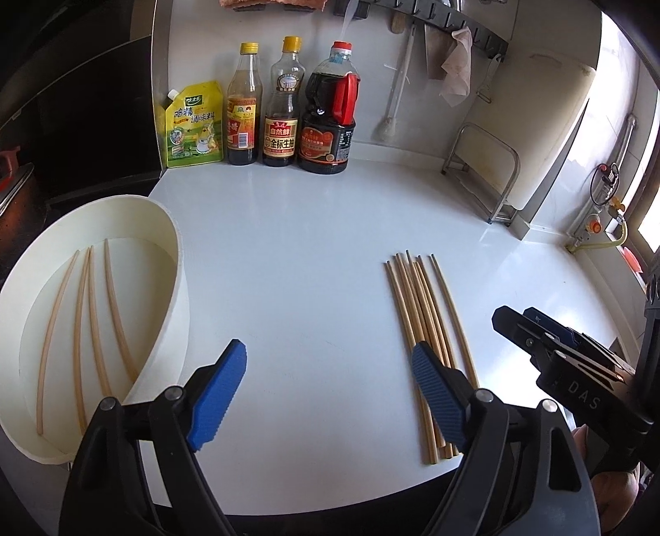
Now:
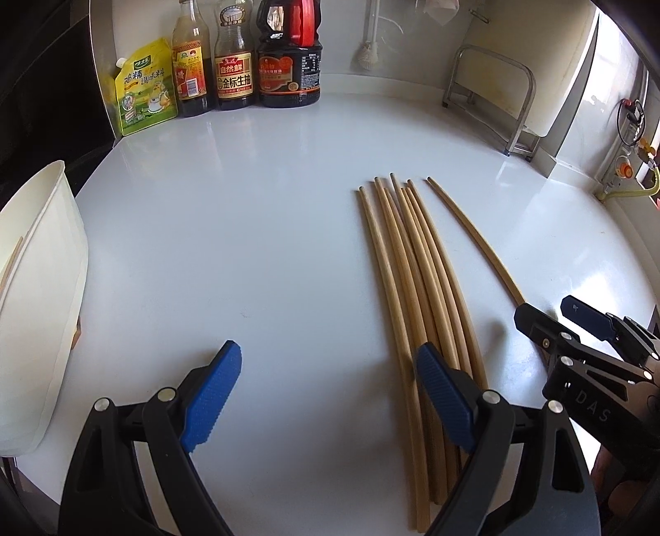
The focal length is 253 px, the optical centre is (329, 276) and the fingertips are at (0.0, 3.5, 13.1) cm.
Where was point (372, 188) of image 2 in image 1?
[395, 261]
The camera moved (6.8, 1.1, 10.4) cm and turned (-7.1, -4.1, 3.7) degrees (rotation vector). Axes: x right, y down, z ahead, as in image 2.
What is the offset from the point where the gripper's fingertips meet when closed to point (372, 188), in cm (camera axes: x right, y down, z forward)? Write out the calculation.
In image 1: (395, 261)
Lens distortion: small
Without the rotation = (395, 261) rotated by (7.1, 4.1, -3.7) degrees = (414, 223)
Disparity in x = 414 - 372 = 42 px
Pixels from centre = 414 - 329 = 85 px
Depth = (focal length * move right - pixels from centre * move ahead) / disparity = (253 * 6.8 - 85 * 10.4) / 42 = (1720.4 - 884) / 42 = 836.4 / 42 = 19.9 cm
Right of the camera ~ 3.6 cm
Down from the camera ~ -7.3 cm
From the fingertips = (right, down, depth) - fingertips = (3.6, -7.3, 19.9) - (0.0, 3.5, 13.1) = (3.6, -10.8, 6.8) cm
Between the fingers? no
